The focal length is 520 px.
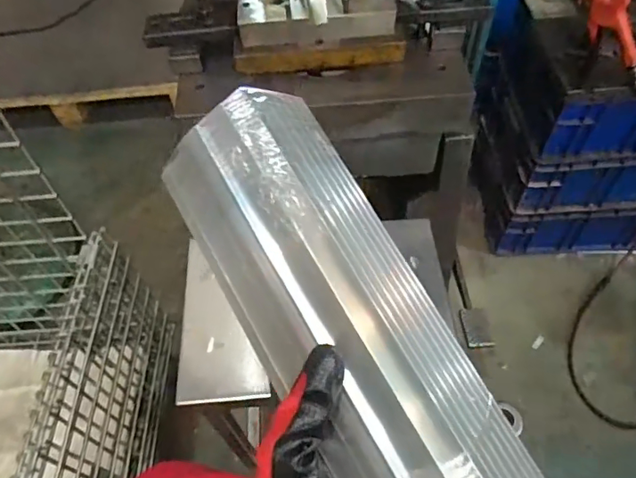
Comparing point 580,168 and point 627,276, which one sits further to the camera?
point 627,276

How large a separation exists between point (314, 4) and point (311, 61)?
6.1 cm

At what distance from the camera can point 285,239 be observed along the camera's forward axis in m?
0.281

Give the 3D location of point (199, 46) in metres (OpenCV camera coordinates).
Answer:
(-0.142, -0.229, 0.618)

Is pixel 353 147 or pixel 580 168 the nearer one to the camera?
pixel 353 147

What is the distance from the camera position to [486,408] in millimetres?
284

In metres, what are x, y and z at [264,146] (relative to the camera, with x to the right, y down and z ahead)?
(-0.031, -0.052, 0.293)

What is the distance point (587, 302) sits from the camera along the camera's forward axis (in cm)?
118.1

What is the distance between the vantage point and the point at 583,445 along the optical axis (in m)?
1.046

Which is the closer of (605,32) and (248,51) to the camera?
(248,51)

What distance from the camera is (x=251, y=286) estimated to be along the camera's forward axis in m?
0.303

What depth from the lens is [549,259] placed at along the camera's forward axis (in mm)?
1253

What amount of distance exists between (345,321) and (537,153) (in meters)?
0.845

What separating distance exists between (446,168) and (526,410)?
604 millimetres

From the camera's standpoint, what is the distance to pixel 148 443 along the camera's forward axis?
900 millimetres

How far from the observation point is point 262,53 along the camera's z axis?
0.616 m

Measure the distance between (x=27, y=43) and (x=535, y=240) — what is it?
4.759 feet

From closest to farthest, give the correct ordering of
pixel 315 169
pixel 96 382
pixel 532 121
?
pixel 315 169 < pixel 96 382 < pixel 532 121

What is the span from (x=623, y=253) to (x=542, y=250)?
0.188 metres

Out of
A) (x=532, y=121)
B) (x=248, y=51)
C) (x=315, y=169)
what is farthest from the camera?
(x=532, y=121)

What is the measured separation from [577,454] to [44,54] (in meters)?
1.701

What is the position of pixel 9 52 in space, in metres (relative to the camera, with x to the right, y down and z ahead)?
(-0.852, -0.515, 1.423)

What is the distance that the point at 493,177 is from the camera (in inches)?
47.97
